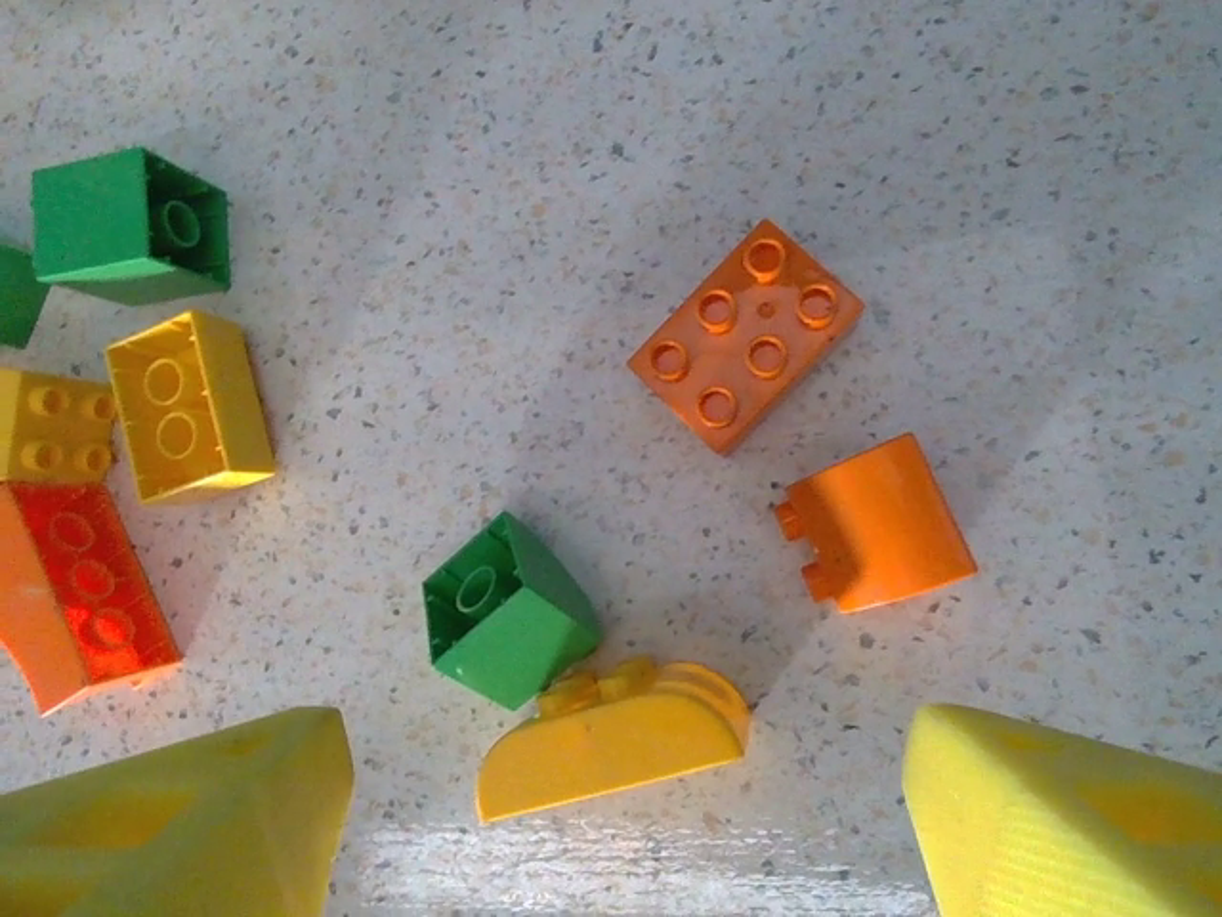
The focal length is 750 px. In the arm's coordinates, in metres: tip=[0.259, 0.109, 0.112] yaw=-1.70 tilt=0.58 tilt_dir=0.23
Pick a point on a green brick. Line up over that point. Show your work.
Green brick: at (506, 612)
Spot straight below the gripper: (712, 630)
Error right in the picture ≈ -0.044 m
Error up in the picture ≈ 0.007 m
Picture right, in the arm's axes = (cos(yaw), sin(yaw)) = (cos(-1.70), sin(-1.70)) = (-0.129, -0.992)
Picture up, in the arm's axes = (-sin(yaw), cos(yaw)) = (0.992, -0.129)
Move = error right * picture right + error up * picture up = -0.044 * (-0.129, -0.992) + 0.007 * (0.992, -0.129) = (0.013, 0.043) m
Target = tip + move = (0.259, 0.109) + (0.013, 0.043) = (0.272, 0.152) m
Distance to move = sqrt(0.013^2 + 0.043^2) = 0.045 m
Lined up already (within 0.02 m)? 0.045 >= 0.02, so no
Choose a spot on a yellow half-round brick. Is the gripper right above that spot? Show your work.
Yellow half-round brick: at (613, 742)
Spot straight below the gripper: (712, 630)
Error right in the picture ≈ -0.019 m
Error up in the picture ≈ -0.021 m
Picture right, in the arm's axes = (cos(yaw), sin(yaw)) = (cos(-1.70), sin(-1.70)) = (-0.129, -0.992)
Picture up, in the arm's axes = (-sin(yaw), cos(yaw)) = (0.992, -0.129)
Move = error right * picture right + error up * picture up = -0.019 * (-0.129, -0.992) + (-0.021) * (0.992, -0.129) = (-0.018, 0.022) m
Target = tip + move = (0.259, 0.109) + (-0.018, 0.022) = (0.241, 0.131) m
Distance to move = sqrt((-0.018)^2 + 0.022^2) = 0.028 m
Lined up (within 0.02 m)? 0.028 >= 0.02, so no
